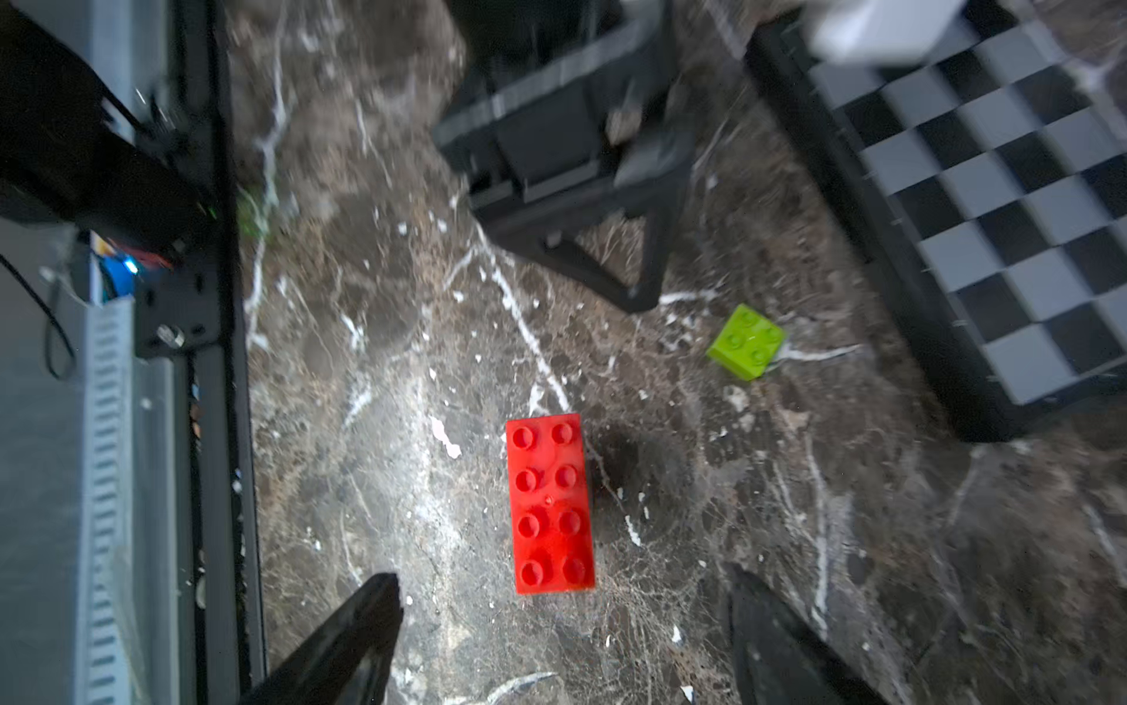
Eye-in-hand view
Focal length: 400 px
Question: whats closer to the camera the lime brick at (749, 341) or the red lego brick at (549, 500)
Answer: the red lego brick

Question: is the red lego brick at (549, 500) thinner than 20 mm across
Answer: no

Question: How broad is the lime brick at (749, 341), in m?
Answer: 0.031 m

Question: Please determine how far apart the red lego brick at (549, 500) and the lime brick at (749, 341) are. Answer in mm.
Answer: 157 mm

